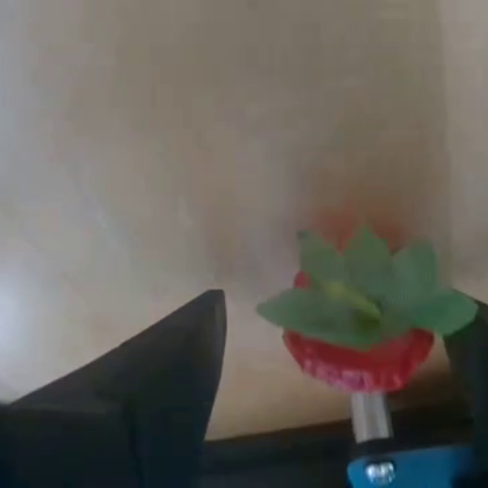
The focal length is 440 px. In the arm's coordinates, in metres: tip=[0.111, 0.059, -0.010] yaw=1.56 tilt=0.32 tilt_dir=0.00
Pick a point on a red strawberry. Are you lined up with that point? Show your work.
Red strawberry: at (355, 326)
Going straight down, the gripper lands at: (342, 317)
Gap right in the picture ≈ 0.001 m
Gap up in the picture ≈ 0.011 m (as if seen from straight overhead; perspective puts the point's pixel below the landing spot)
Picture right, in the arm's axes = (cos(yaw), sin(yaw)) = (cos(1.56), sin(1.56)) = (0.011, 1.000)
Picture up, in the arm's axes = (-sin(yaw), cos(yaw)) = (-1.000, 0.011)
Move = gap right × picture right + gap up × picture up = 0.001 × (0.011, 1.000) + 0.011 × (-1.000, 0.011) = (-0.011, 0.001) m
New position = tip + move = (0.111, 0.059) + (-0.011, 0.001) = (0.100, 0.060) m
Length of the move = √((-0.011)² + 0.001²) = 0.011 m
Lined up (within 0.02 m)? 0.011 < 0.02, so yes
